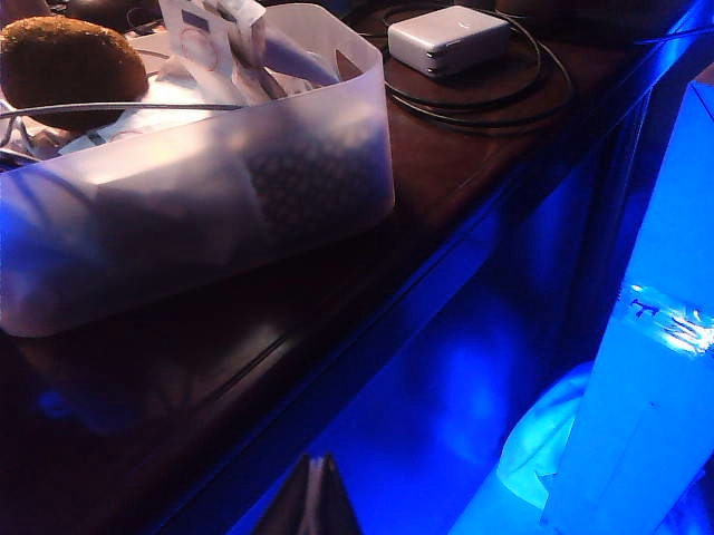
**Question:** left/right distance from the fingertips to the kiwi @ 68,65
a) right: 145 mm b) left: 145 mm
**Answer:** b

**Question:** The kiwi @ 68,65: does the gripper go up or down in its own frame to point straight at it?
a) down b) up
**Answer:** b

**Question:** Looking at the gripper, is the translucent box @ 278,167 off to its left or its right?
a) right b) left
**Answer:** b

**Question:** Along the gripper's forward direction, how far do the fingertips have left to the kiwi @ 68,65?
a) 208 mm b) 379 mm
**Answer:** a

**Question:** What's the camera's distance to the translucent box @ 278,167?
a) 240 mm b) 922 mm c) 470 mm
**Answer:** a

